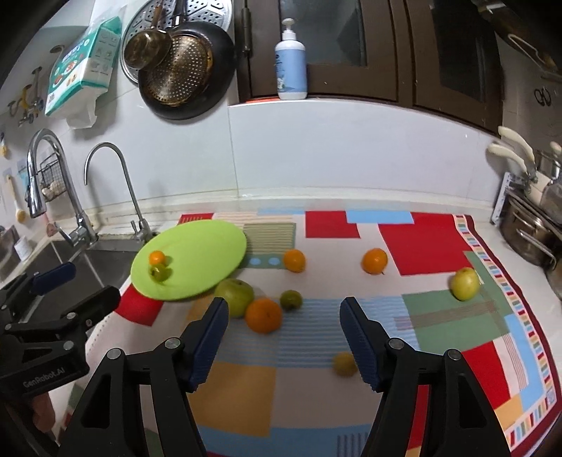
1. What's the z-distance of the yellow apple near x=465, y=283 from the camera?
Around 22.7 centimetres.
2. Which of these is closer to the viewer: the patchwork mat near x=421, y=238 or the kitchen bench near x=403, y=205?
The patchwork mat.
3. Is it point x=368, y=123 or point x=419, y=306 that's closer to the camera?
Point x=419, y=306.
